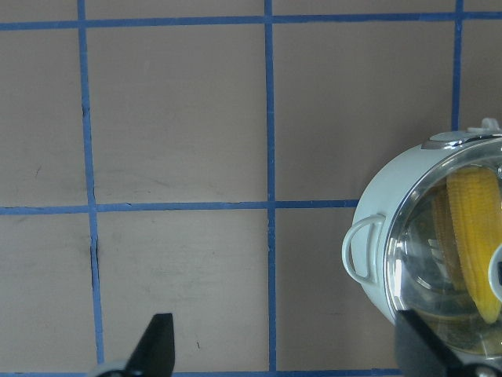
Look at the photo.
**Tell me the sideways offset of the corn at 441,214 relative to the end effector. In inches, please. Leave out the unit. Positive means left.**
-8.5

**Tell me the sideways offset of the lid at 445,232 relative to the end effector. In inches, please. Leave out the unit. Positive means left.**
-8.8

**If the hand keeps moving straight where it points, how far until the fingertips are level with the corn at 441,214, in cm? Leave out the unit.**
28.0

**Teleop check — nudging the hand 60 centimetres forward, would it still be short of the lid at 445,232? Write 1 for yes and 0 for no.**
0

